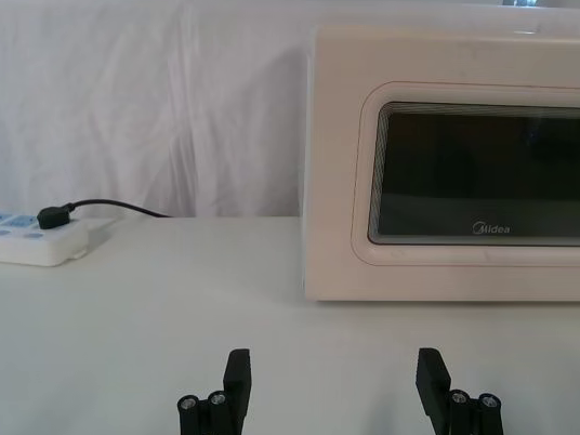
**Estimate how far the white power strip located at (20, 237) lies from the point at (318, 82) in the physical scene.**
Roughly 381 mm.

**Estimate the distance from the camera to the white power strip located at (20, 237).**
Roughly 487 mm.

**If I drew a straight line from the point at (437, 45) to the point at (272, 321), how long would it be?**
Roughly 268 mm.

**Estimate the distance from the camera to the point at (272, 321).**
Roughly 393 mm.

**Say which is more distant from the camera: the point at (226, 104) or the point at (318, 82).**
The point at (226, 104).

